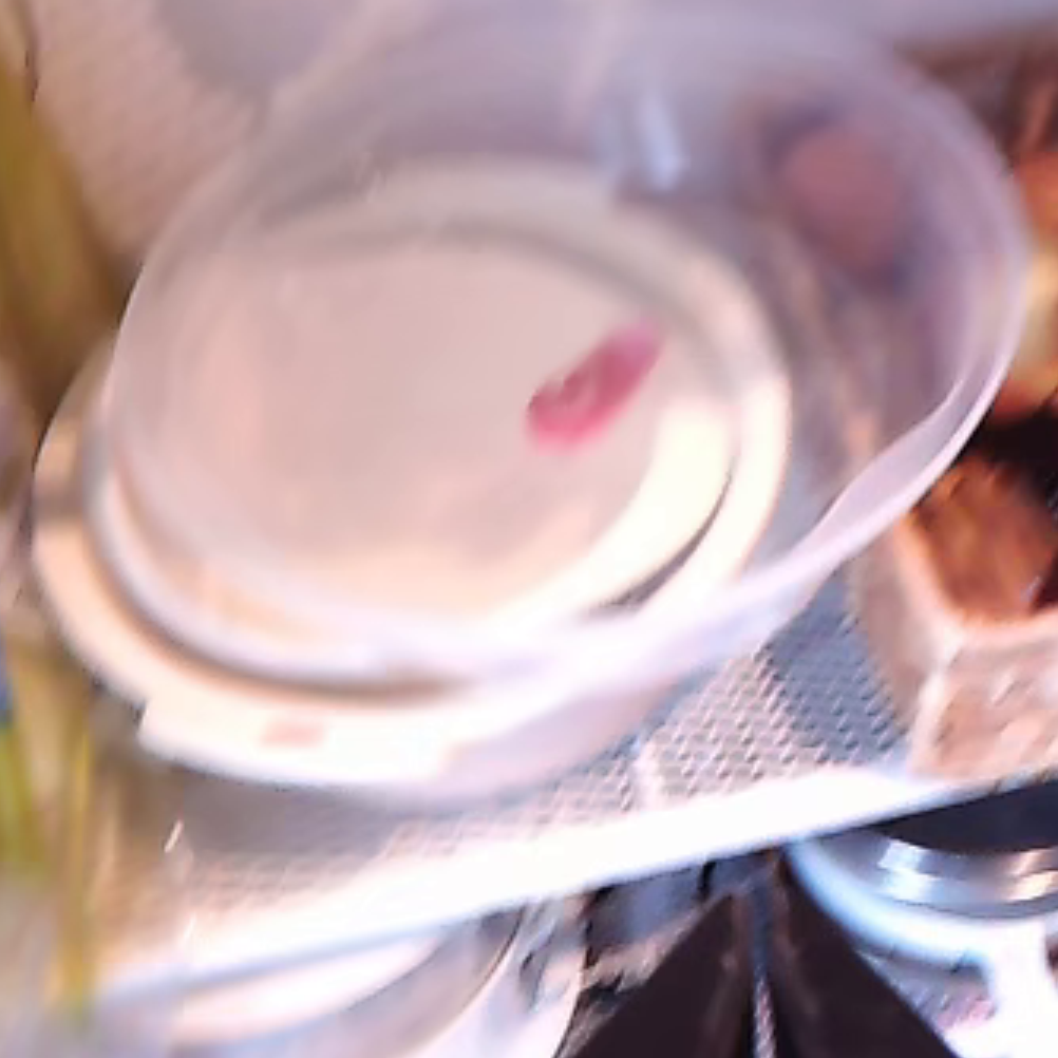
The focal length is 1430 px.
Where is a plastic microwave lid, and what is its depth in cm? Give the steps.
Pixel: (432, 400)
Edges: (105, 400), (723, 388)
Size in pixels = sqrt((723 - 105)**2 + (400 - 388)**2) = 618 px
True size ~ 20.2 cm
Distance = focal length * true size / size in pixels = 1430 * 20.2 / 618 = 46.7 cm
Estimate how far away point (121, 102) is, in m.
0.569
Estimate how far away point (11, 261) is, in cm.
49.5
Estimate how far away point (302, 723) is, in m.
0.412
